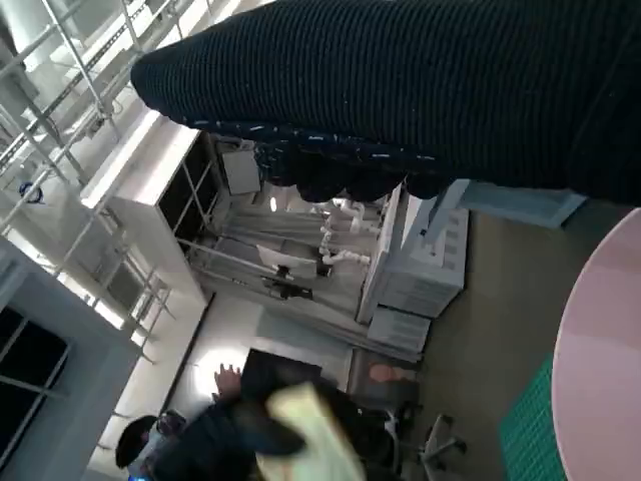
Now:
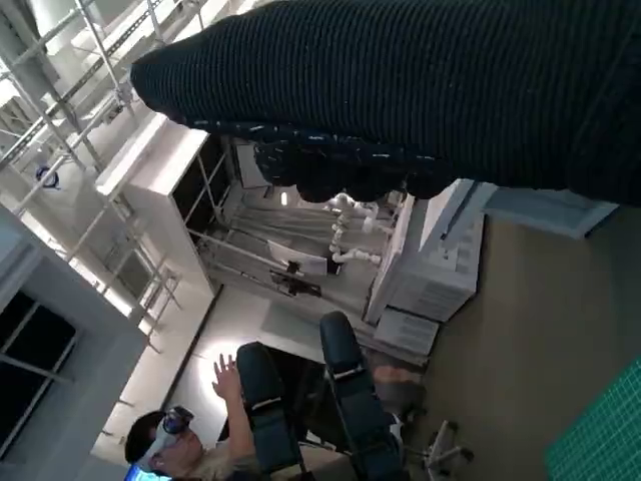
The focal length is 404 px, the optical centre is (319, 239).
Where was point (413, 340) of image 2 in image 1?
[405, 337]
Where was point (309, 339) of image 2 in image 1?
[304, 342]
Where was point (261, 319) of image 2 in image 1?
[255, 324]
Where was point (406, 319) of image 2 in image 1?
[397, 317]
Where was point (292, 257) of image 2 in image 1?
[282, 261]
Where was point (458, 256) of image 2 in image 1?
[445, 252]
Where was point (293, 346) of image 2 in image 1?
[288, 349]
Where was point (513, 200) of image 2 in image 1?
[490, 195]
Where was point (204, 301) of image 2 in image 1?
[197, 309]
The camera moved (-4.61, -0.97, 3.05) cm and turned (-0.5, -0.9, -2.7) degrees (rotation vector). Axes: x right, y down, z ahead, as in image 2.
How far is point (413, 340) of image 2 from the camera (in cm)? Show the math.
Same point in image 1: (405, 337)
Lens distortion: small
Corrected for the turn = (405, 337) rotated by (0.5, 0.9, 2.7) degrees = (407, 338)
Disparity in x = 407 − 413 = -6 px, too small to triangulate
Estimated depth ≈ 404.2 cm
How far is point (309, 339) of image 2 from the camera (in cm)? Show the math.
Same point in image 1: (304, 342)
Lens distortion: small
Corrected for the turn = (304, 342) rotated by (0.5, 0.9, 2.7) degrees = (306, 338)
Disparity in x = 306 − 309 = -3 px, too small to triangulate
Estimated depth ≈ 454.1 cm
